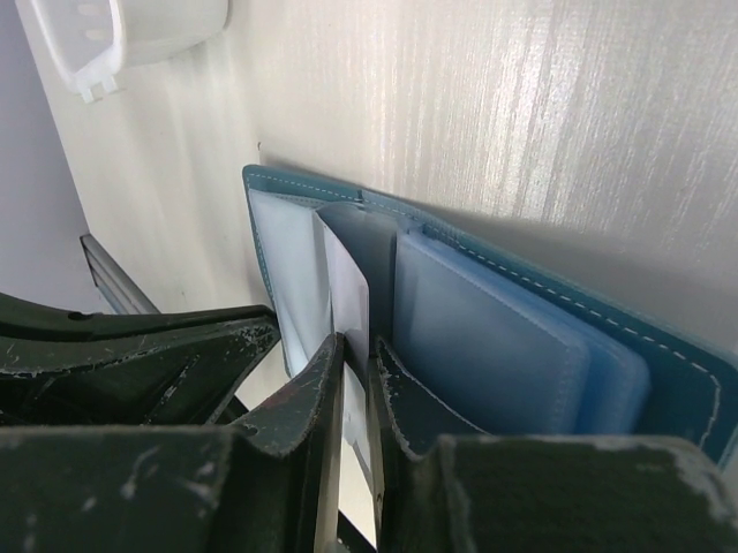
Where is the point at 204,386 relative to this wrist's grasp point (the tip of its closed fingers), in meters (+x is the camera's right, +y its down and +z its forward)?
(-0.067, 0.025, 0.044)

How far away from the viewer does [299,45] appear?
0.133 m

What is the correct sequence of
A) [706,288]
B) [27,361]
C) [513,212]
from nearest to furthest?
1. [706,288]
2. [513,212]
3. [27,361]

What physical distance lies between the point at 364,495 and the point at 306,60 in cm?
17.9

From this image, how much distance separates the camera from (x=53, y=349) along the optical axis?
0.164 m

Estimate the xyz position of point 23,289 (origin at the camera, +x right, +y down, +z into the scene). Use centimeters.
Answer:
(-43.8, 1.2, 56.7)

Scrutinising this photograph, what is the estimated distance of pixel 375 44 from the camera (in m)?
0.111

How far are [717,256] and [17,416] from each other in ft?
0.665

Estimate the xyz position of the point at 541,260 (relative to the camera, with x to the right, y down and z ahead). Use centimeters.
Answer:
(3.7, -0.4, 9.7)

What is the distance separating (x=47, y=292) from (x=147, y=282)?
0.301 metres

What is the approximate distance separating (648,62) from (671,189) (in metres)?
0.021

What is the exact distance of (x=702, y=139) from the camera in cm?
6.9

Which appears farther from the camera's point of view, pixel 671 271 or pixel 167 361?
pixel 167 361

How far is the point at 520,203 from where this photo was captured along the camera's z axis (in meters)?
0.096

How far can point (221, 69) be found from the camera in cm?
17.2

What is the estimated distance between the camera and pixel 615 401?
0.271ft

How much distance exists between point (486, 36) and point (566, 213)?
0.127ft

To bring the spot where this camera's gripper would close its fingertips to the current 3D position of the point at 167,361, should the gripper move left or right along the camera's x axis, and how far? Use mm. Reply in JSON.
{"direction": "left", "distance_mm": 77}

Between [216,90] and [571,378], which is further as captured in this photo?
[216,90]

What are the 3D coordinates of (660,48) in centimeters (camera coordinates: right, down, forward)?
(4.5, -3.6, 6.9)

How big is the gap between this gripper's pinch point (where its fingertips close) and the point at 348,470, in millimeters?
90

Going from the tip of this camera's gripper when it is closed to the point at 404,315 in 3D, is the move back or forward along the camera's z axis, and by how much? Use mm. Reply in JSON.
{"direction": "back", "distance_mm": 26}

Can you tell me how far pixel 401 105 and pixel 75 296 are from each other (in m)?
0.649

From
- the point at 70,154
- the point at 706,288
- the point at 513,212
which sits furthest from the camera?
the point at 70,154

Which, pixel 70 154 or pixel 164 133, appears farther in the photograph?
pixel 70 154

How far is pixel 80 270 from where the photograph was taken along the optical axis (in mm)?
604

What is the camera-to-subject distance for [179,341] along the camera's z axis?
18.0 centimetres
